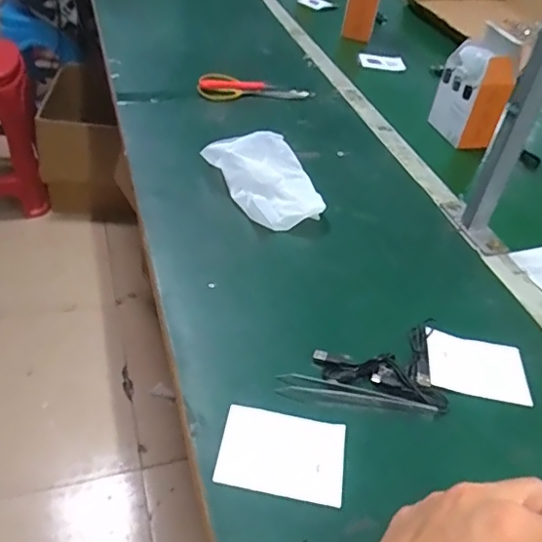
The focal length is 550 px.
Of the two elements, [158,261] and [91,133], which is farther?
[91,133]

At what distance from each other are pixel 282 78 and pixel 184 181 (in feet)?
1.33

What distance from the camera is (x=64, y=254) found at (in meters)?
1.72

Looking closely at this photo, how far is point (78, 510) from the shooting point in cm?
110.5

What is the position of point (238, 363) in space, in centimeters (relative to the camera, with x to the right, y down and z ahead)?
(-3.0, 8.5, 50.4)

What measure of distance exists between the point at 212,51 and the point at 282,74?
0.15 meters

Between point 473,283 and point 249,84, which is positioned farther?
point 249,84

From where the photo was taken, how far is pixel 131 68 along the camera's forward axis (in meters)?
0.91

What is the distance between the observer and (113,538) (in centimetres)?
108.1

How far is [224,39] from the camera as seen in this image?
1086mm

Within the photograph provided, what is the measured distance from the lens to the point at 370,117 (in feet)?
2.98

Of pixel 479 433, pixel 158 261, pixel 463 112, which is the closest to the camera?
pixel 479 433

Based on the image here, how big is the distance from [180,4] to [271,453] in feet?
3.28

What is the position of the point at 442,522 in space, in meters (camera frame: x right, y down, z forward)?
(0.085, 0.124, 0.270)

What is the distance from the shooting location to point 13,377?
1336mm

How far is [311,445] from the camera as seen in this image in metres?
0.67

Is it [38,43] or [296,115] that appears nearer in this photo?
[296,115]

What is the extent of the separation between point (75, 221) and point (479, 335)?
1.45m

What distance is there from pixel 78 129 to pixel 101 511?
1066 millimetres

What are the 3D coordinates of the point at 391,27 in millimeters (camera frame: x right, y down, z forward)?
(325, -657, 1478)

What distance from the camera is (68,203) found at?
172.8 centimetres

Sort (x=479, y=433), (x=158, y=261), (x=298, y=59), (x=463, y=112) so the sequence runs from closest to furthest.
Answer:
(x=479, y=433)
(x=158, y=261)
(x=463, y=112)
(x=298, y=59)

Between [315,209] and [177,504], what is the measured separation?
2.515 feet
